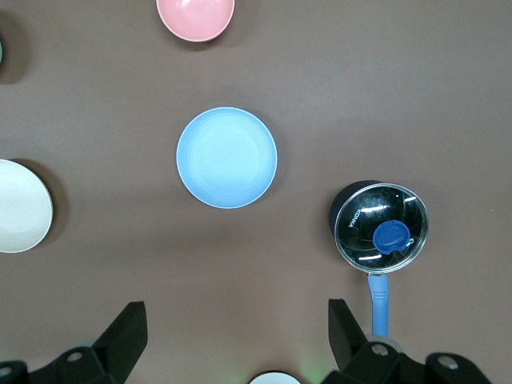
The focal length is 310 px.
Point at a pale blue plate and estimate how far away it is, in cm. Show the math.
Position in the image: (226, 157)
Endpoints: (176, 158), (277, 158)
Span in the image = 277 − 176 = 101 px
Physical span ≈ 19.9 cm
Depth = focal length × physical span / span in the image = 310 × 19.9 / 101 = 61.1 cm
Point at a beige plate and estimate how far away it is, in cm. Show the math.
Position in the image: (20, 206)
Endpoints: (26, 168), (26, 250)
Span in the image = 250 − 168 = 82 px
Physical span ≈ 16.8 cm
Depth = focal length × physical span / span in the image = 310 × 16.8 / 82 = 63.5 cm
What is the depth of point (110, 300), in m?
0.685
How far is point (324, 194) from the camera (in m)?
0.637
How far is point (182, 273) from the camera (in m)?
0.672
